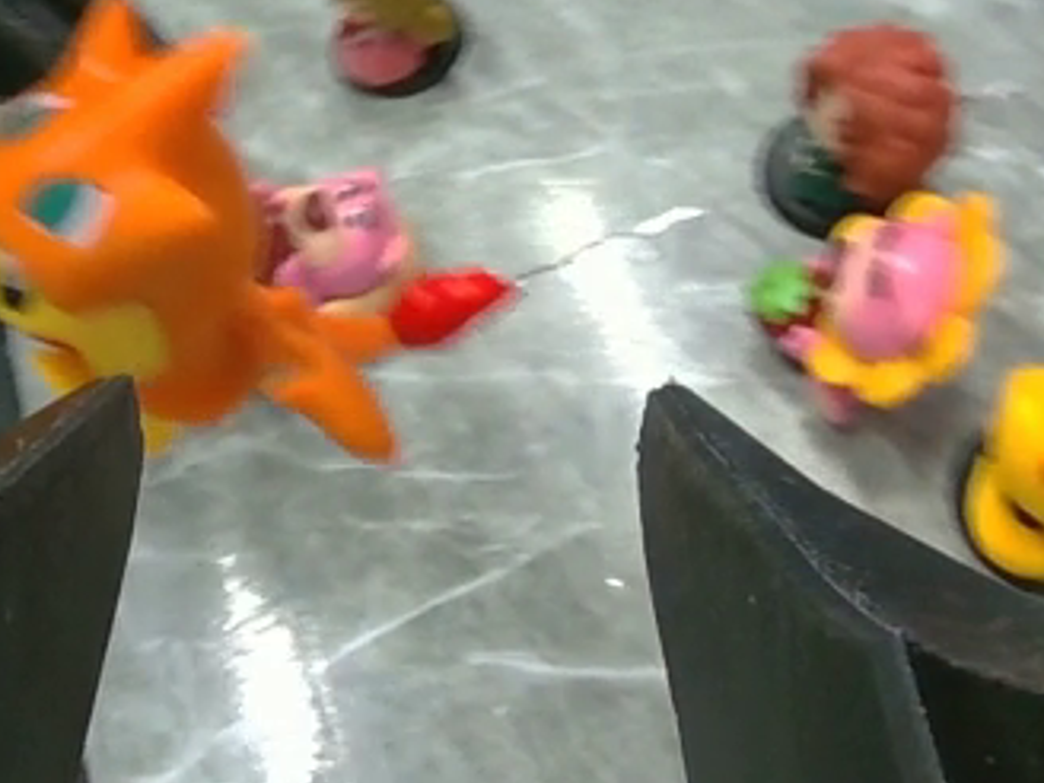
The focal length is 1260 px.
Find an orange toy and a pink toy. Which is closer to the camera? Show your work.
Orange toy: pixel (106, 195), depth ≈ 15.4 cm
Pink toy: pixel (905, 278), depth ≈ 29.1 cm
Compare the depths: 15.4 < 29.1
Closer to the camera: orange toy
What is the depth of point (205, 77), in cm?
15.6
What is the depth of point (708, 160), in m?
0.379
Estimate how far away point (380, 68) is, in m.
0.407
